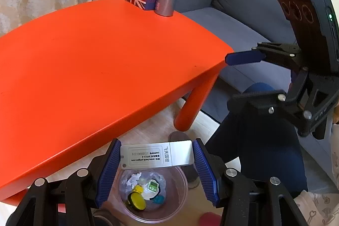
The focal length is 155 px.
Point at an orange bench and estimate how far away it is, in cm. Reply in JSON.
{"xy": [80, 64], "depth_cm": 26.2}
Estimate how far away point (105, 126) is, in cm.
20.2
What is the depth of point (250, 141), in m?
0.290
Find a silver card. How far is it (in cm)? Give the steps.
Pixel: (156, 154)
Edge pixels: (155, 143), (157, 168)
Size in the image = sqrt((157 - 155)**2 + (168 - 143)**2) = 25 px
Real size ~ 1.9 cm
Depth = focal length * real size / size in the image = 155 * 1.9 / 25 = 11.8 cm
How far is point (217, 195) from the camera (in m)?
0.064
